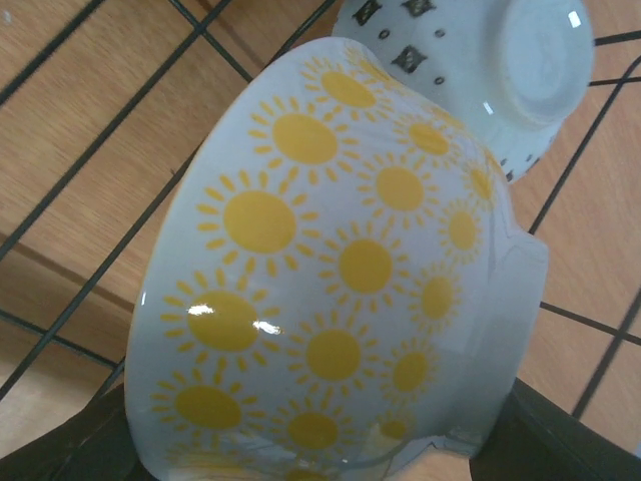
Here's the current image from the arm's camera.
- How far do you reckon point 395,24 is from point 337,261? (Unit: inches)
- Around 4.5 inches.
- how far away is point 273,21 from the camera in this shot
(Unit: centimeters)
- Around 16.4 centimeters.
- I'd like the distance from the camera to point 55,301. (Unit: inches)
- Around 5.8 inches.
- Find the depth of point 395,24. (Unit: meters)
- Around 0.137 meters.
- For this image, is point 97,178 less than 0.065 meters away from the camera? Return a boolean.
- False
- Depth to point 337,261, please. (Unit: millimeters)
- Around 58 millimeters.
